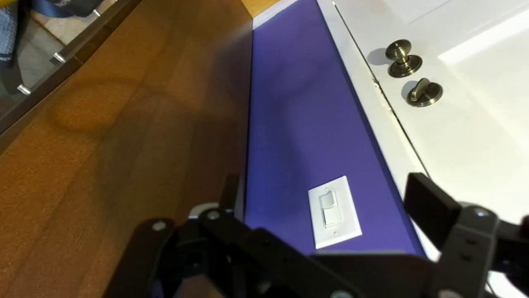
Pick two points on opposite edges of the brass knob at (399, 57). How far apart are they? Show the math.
Real size ≈ 7.6 cm
Edge pixels: (390, 44), (410, 74)
Size in the image = √((410 − 390)² + (74 − 44)²) = 36 px
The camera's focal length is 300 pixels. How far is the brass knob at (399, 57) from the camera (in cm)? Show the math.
Depth = focal length × real size / size in the image = 300 × 7.6 / 36 = 63.3 cm
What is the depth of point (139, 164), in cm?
45.4
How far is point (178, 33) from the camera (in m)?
0.758
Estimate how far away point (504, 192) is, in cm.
40.7
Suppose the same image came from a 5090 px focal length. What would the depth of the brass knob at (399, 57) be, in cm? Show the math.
Depth = focal length × real size / size in the image = 5090 × 7.6 / 36 = 1074.6 cm
